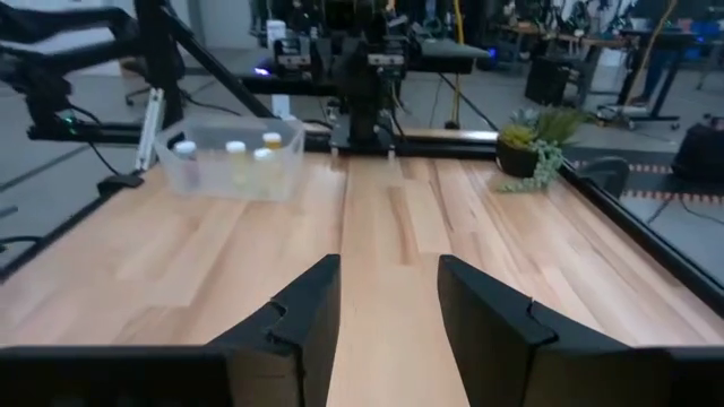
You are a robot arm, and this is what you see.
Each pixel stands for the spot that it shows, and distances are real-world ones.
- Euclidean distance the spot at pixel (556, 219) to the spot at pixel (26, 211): 91 inches
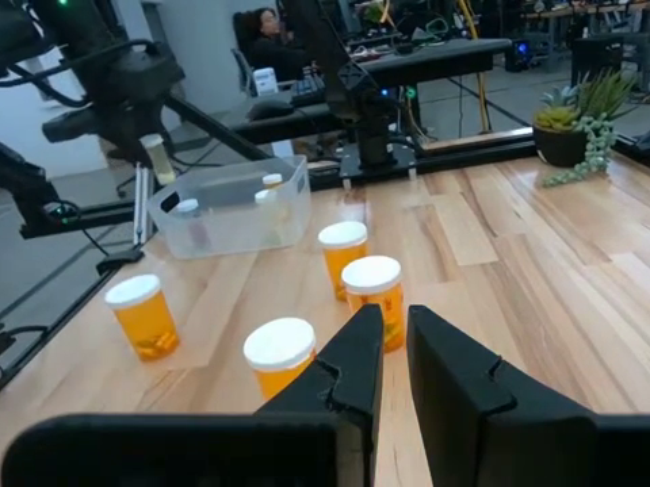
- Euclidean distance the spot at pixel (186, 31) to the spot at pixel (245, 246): 181 inches
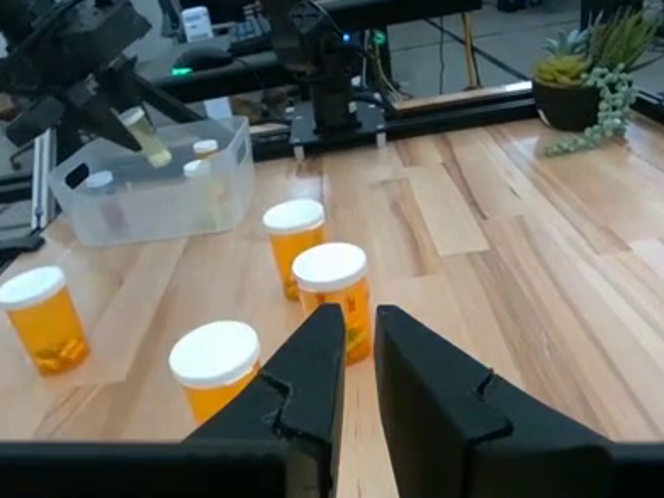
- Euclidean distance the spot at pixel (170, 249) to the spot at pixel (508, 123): 18 inches
